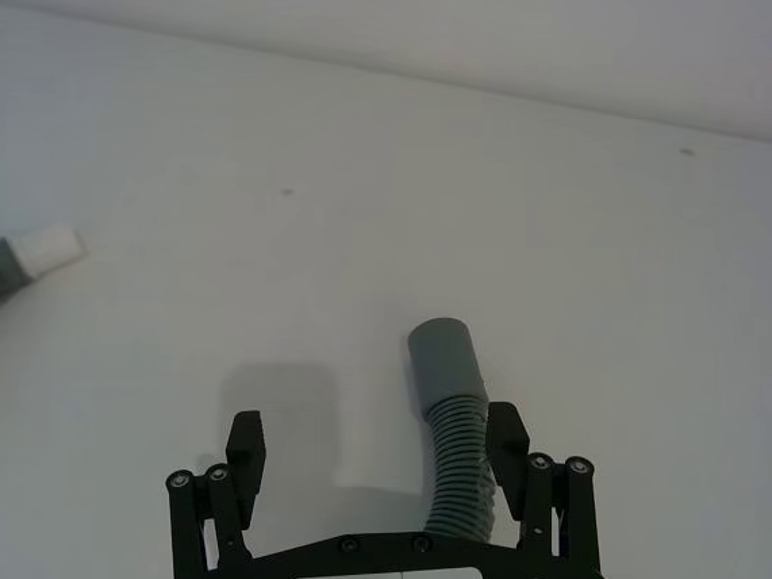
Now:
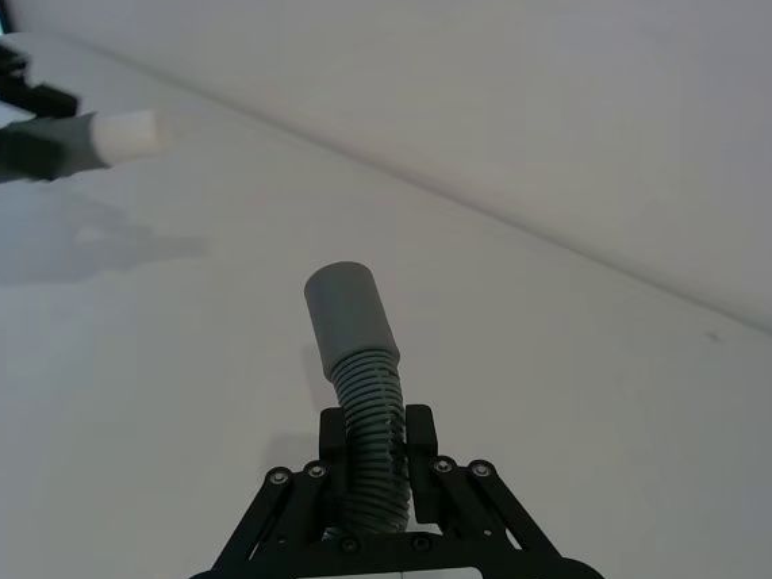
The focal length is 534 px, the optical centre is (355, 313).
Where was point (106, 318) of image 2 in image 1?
[89, 269]
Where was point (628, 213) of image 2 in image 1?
[629, 64]
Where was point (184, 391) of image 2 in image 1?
[195, 330]
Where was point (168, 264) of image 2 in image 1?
[144, 200]
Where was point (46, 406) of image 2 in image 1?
[47, 373]
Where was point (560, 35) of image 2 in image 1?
out of view
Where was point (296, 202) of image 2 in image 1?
[269, 111]
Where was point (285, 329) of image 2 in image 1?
[289, 246]
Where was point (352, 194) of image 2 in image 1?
[327, 93]
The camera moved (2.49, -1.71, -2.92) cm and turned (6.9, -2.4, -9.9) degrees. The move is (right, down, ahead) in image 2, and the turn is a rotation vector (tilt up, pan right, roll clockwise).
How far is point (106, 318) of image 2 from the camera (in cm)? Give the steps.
Same point in image 1: (89, 269)
Lens distortion: small
Corrected for the turn = (89, 269) rotated by (-6.9, 2.4, 9.9) degrees = (124, 291)
Disparity in y = 291 - 318 = -27 px
Pixels from centre = 291 - 313 = -22 px
Depth = (focal length · move down - pixels from centre · move ahead) / disparity = (534 · (-1.71) - (-22) · (-2.92)) / (-27) = (-913.14 - 64.24) / (-27) = -977.38 / (-27) = 36.2 cm
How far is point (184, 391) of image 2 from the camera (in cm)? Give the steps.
Same point in image 1: (195, 330)
Lens distortion: small
Corrected for the turn = (195, 330) rotated by (-6.9, 2.4, 9.9) degrees = (212, 368)
Disparity in x = 212 - 184 = 28 px
Pixels from centre = 212 - 355 = -143 px
Depth = (focal length · move right - pixels from centre · move ahead) / disparity = (534 · 2.49 - (-143) · (-2.92)) / 28 = (1329.66 - 417.56) / 28 = 912.1 / 28 = 32.6 cm
